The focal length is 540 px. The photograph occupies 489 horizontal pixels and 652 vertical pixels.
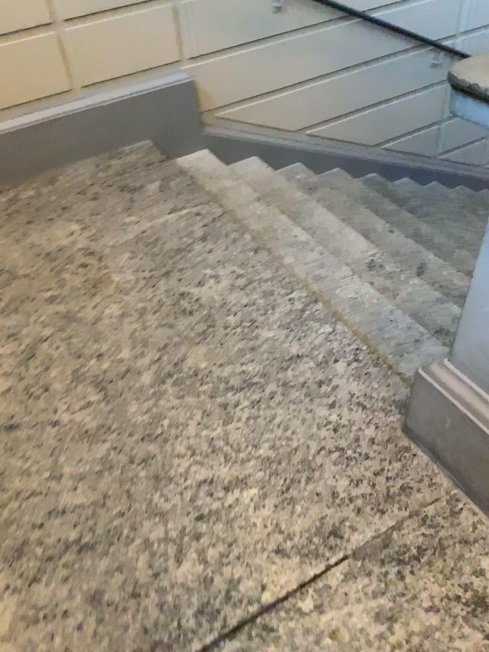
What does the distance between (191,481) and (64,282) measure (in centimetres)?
106

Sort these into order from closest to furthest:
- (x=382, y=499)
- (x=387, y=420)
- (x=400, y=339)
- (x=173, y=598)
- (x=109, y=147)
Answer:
(x=173, y=598) < (x=382, y=499) < (x=387, y=420) < (x=400, y=339) < (x=109, y=147)

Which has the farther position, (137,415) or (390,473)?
(137,415)

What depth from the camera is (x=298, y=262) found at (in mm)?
2326

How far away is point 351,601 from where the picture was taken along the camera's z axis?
123 cm

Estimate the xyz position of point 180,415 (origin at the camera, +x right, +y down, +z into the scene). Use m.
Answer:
(-0.19, 0.29, 1.65)

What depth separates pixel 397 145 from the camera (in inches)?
158

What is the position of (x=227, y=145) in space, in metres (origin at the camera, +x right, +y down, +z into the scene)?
(-0.10, -1.05, 3.28)

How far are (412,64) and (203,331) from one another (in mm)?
2803

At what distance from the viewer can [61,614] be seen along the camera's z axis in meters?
1.26

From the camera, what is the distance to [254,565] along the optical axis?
51.3 inches

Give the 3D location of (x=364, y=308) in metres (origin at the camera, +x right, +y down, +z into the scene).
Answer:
(0.48, -0.04, 2.14)

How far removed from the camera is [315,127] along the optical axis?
11.7 feet

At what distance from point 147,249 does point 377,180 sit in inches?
89.7

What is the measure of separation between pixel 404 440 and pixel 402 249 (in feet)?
5.26

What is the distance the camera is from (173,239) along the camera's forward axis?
2312 millimetres

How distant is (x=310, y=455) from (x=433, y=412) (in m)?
0.35

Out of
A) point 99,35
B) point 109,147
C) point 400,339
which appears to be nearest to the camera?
point 400,339

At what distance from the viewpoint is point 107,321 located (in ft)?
6.47

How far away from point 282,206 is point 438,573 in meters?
2.00

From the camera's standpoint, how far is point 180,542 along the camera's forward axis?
1358 millimetres

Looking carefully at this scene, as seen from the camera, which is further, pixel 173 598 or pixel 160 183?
pixel 160 183

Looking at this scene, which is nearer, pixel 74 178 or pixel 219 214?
pixel 219 214
